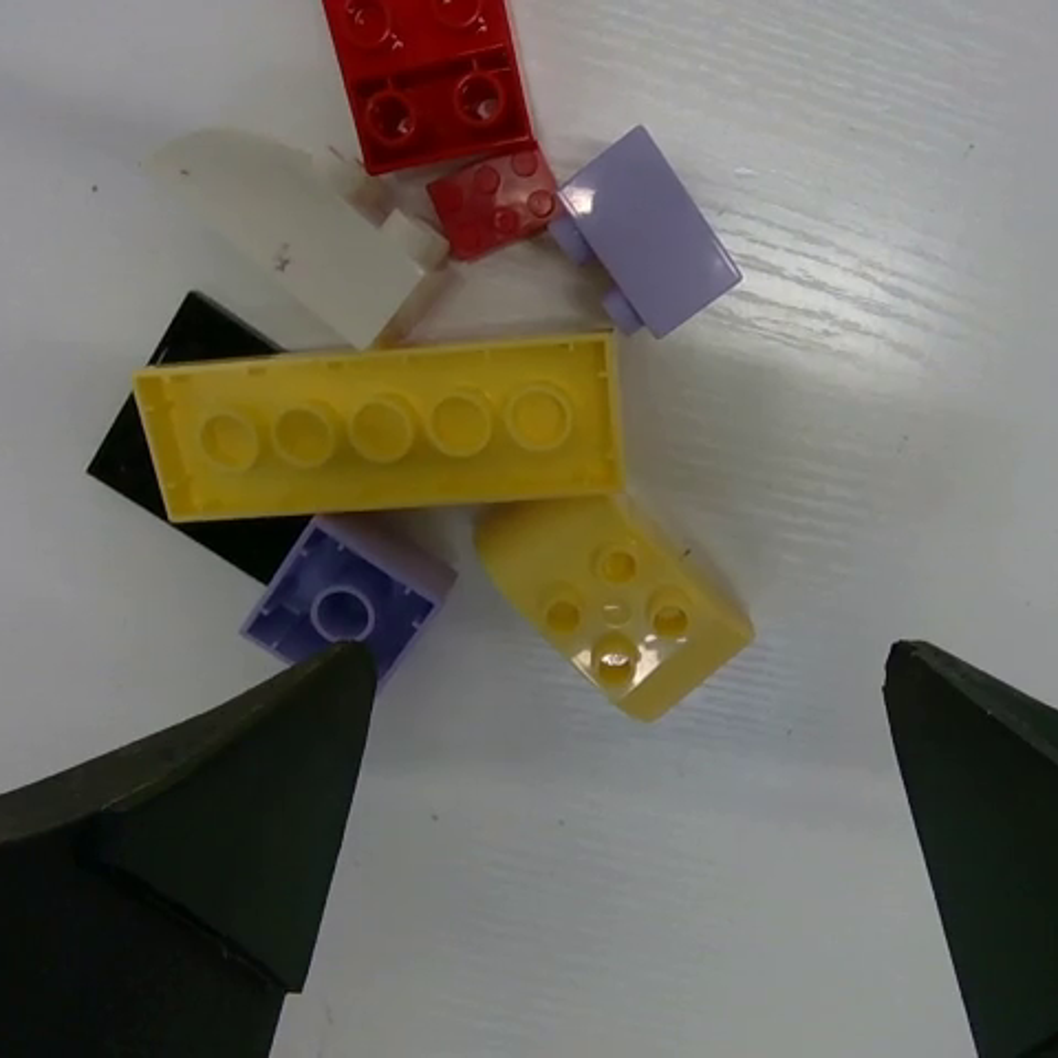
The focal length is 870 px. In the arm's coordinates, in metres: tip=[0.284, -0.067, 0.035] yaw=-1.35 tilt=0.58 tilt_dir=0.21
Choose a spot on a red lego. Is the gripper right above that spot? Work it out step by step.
Red lego: pixel (433, 78)
Where the gripper would land: (626, 600)
Offset right in the image ≈ -0.033 m
Offset up in the image ≈ 0.099 m
Image right, in the arm's axes = (cos(yaw), sin(yaw)) = (cos(-1.35), sin(-1.35)) = (0.219, -0.976)
Image up, in the arm's axes = (-sin(yaw), cos(yaw)) = (0.976, 0.219)
Move = offset right × image right + offset up × image up = -0.033 × (0.219, -0.976) + 0.099 × (0.976, 0.219) = (0.089, 0.054) m
Target = tip + move = (0.284, -0.067) + (0.089, 0.054) = (0.373, -0.013) m
Distance to move = √(0.089² + 0.054²) = 0.104 m
Lined up (within 0.02 m)? 0.104 ≥ 0.02, so no
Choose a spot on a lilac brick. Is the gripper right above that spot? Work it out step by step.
Lilac brick: pixel (633, 219)
Where the gripper would land: (626, 600)
Offset right in the image ≈ 0.002 m
Offset up in the image ≈ 0.073 m
Image right, in the arm's axes = (cos(yaw), sin(yaw)) = (cos(-1.35), sin(-1.35)) = (0.219, -0.976)
Image up, in the arm's axes = (-sin(yaw), cos(yaw)) = (0.976, 0.219)
Move = offset right × image right + offset up × image up = 0.002 × (0.219, -0.976) + 0.073 × (0.976, 0.219) = (0.072, 0.014) m
Target = tip + move = (0.284, -0.067) + (0.072, 0.014) = (0.356, -0.053) m
Distance to move = √(0.072² + 0.014²) = 0.073 m
Lined up (within 0.02 m)? 0.073 ≥ 0.02, so no
